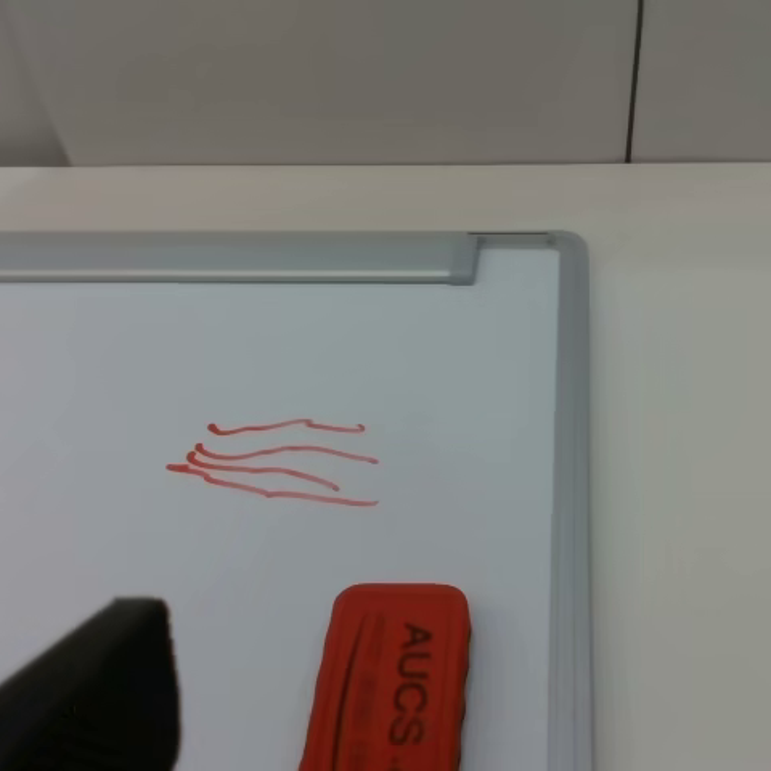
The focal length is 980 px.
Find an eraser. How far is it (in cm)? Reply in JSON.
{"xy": [387, 683], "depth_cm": 38.5}
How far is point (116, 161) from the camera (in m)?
0.727
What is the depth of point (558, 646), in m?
0.422
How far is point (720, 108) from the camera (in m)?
0.678
